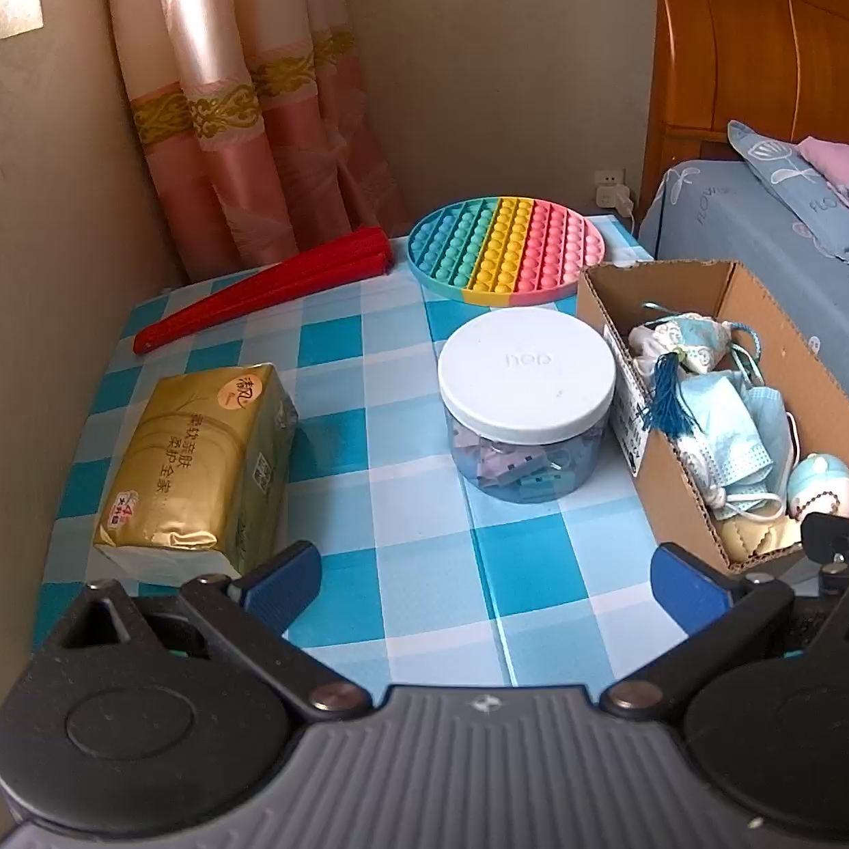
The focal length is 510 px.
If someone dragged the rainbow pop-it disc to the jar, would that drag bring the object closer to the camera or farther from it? closer
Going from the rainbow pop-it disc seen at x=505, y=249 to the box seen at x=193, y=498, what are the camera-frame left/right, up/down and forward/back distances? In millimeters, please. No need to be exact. 173 to the left, 210 down, 235 back
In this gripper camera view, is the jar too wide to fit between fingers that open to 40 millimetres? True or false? true
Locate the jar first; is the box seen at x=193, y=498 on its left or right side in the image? left
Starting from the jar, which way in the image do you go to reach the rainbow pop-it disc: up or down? up
